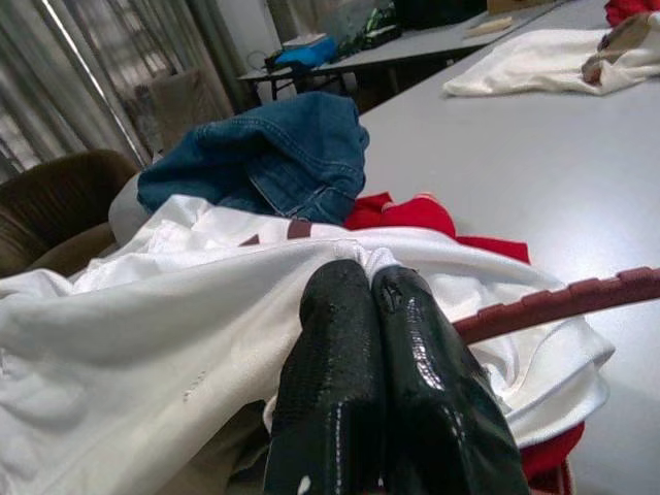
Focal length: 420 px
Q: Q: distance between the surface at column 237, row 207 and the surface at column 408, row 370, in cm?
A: About 34.2 cm.
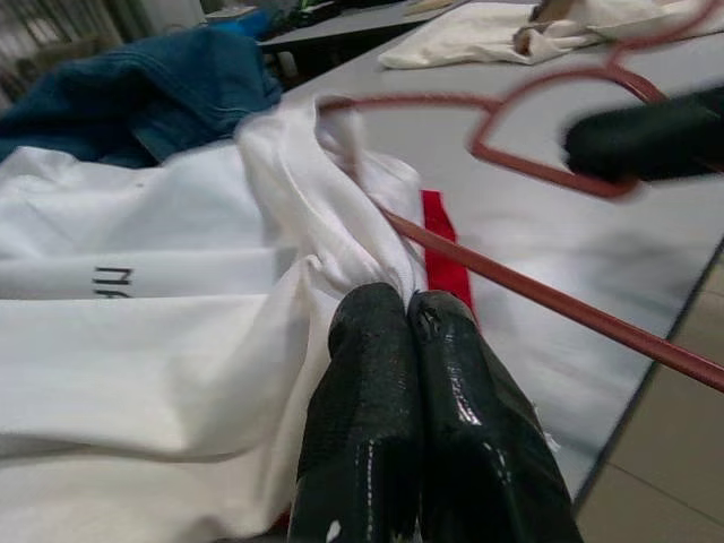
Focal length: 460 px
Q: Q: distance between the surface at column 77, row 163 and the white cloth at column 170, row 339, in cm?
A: About 23.8 cm.
